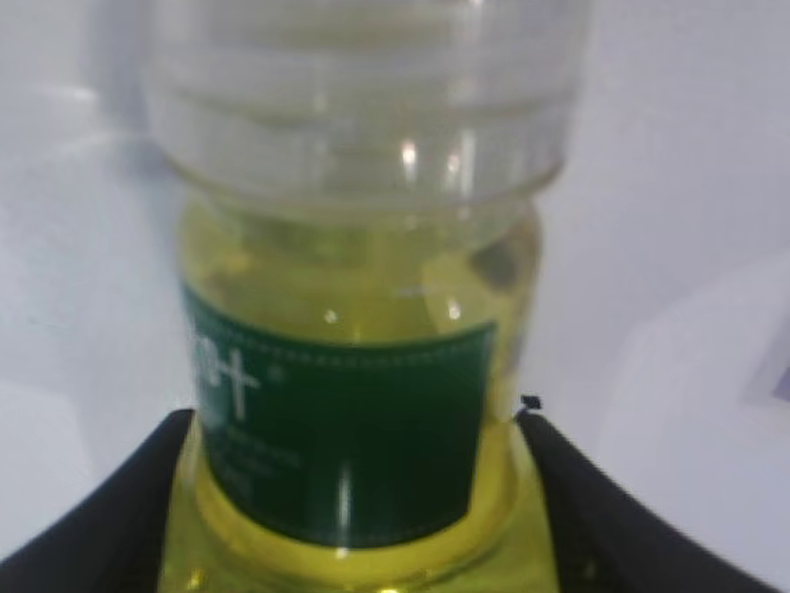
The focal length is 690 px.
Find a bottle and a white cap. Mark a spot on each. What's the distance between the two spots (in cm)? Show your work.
Bottle: pixel (360, 122), depth ≈ 10.4 cm
White cap: pixel (323, 84), depth ≈ 10.0 cm
Offset in the image plane ≈ 0.7 cm
Depth offset = 10.4 - 10.0 = 0.4 cm
Distance = √(offset in the image plane² + depth offset²) = √(0.7² + 0.4²) = 0.8 cm
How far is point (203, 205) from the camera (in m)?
0.109
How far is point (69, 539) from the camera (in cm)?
7.9
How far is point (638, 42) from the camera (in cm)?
10.4
